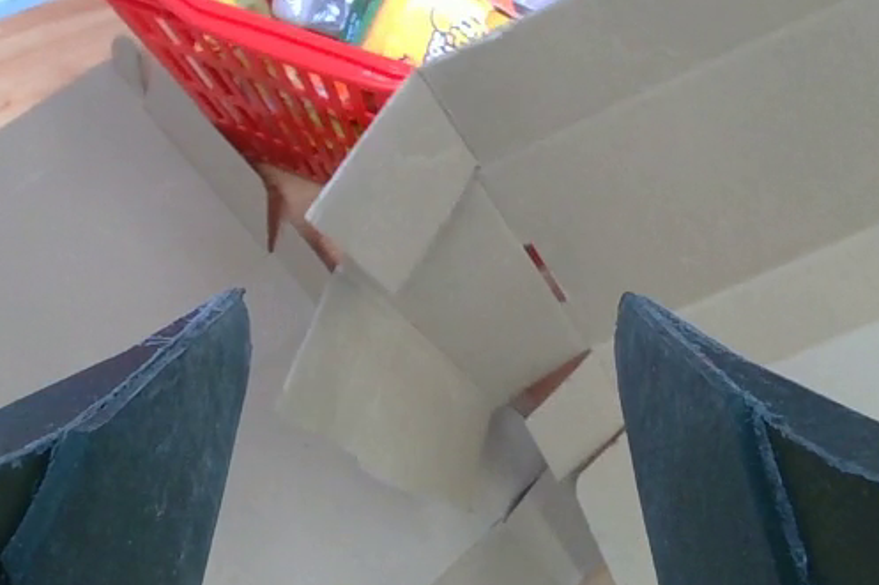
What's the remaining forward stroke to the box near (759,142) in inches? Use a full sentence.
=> The fingertips would draw even with the box near (759,142) after a forward move of 5.2 inches.
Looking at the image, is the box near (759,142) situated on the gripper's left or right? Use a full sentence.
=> Aligning the TCP with the box near (759,142) requires a shift to the right.
